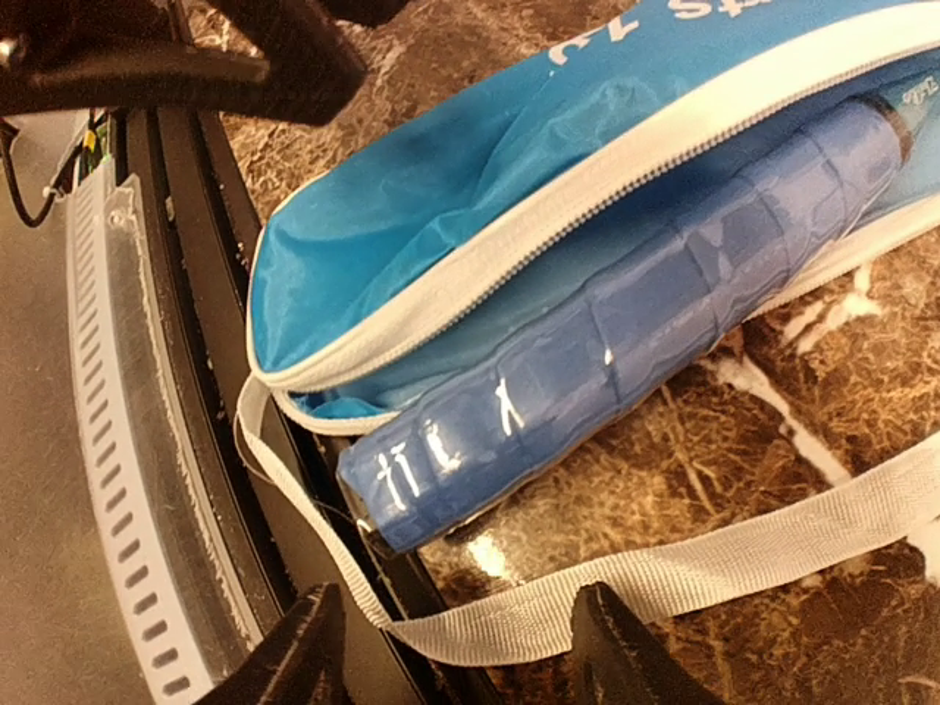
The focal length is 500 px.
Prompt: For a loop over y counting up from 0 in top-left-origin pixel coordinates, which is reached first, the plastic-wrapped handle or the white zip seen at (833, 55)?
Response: the white zip

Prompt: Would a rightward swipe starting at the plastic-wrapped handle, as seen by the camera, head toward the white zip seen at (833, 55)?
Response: yes

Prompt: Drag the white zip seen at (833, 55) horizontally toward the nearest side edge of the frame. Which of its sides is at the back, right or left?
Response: left

